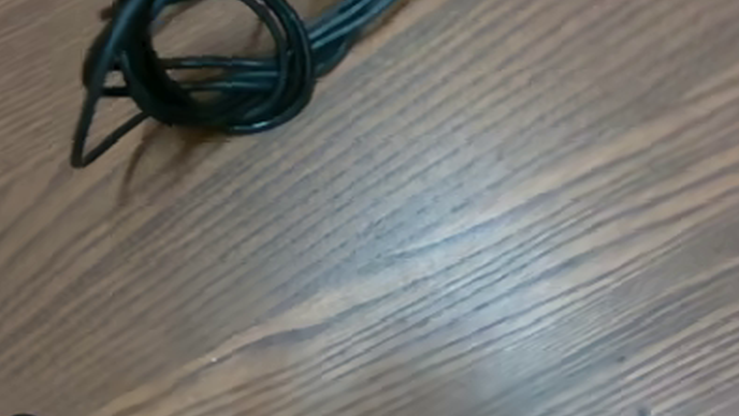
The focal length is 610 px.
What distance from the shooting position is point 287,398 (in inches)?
10.03

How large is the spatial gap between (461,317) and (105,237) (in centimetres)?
16.7

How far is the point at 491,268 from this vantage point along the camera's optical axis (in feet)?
0.86

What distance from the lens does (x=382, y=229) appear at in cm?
27.0

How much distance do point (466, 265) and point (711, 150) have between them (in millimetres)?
116

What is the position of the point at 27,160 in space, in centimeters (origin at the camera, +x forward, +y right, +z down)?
(29.5, -16.8, -2.3)

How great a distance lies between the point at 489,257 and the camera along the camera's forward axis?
0.861ft

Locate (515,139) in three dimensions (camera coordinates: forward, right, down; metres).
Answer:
(0.275, 0.065, -0.030)

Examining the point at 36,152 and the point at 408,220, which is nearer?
the point at 408,220

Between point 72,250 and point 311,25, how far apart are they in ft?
0.50

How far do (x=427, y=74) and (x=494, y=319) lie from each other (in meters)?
0.12

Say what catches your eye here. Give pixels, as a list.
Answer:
- cables [223,32]

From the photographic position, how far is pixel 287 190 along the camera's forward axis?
27.8 centimetres

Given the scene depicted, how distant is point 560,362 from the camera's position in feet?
0.82

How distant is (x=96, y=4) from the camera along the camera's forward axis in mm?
313

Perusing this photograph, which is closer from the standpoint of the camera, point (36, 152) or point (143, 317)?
point (143, 317)

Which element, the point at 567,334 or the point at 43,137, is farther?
the point at 43,137

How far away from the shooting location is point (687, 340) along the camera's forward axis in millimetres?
247
